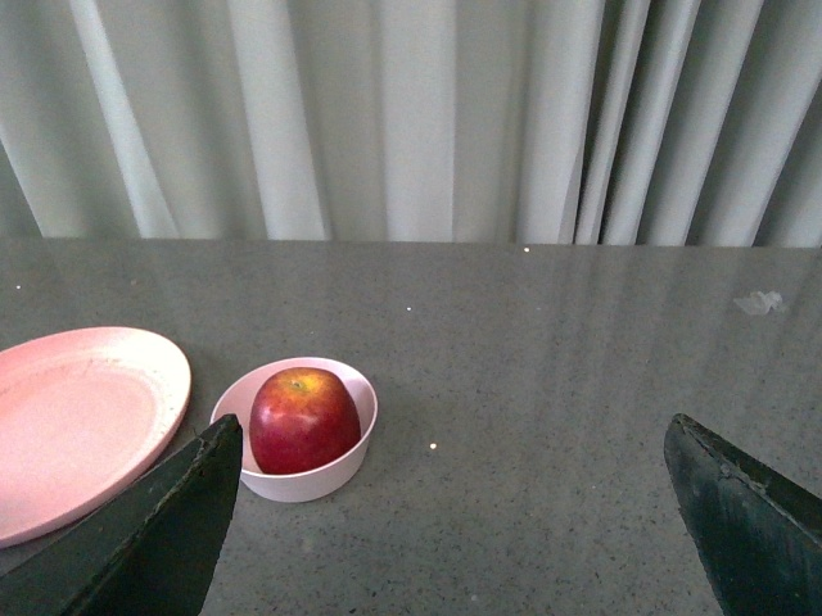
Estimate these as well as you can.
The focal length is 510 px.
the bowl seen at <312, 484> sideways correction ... Left 7.7 centimetres
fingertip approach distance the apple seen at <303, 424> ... 18.2 centimetres
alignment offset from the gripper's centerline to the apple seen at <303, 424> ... Left 8.0 centimetres / down 16.4 centimetres
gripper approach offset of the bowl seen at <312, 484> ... 17.0 centimetres
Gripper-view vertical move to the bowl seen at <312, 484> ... Down
